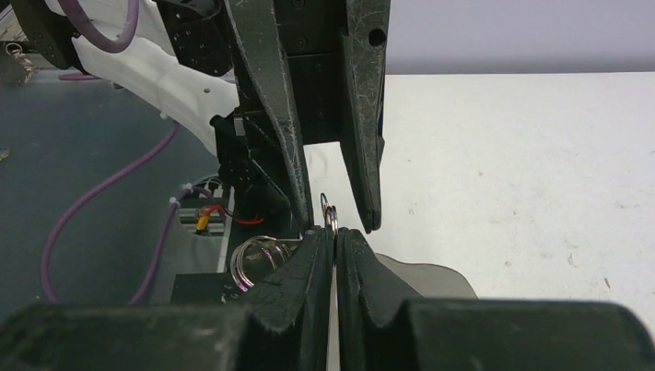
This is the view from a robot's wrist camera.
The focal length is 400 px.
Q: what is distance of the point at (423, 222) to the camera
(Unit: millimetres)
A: Approximately 489 millimetres.
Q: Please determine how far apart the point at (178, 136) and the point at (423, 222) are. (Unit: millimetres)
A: Approximately 369 millimetres.
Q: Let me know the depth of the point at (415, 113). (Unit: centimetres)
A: Approximately 61.7 centimetres.
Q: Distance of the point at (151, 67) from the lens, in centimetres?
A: Approximately 41.9 centimetres.
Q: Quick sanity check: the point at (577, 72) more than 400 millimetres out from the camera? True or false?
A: True.
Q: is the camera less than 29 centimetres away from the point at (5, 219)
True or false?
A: False.
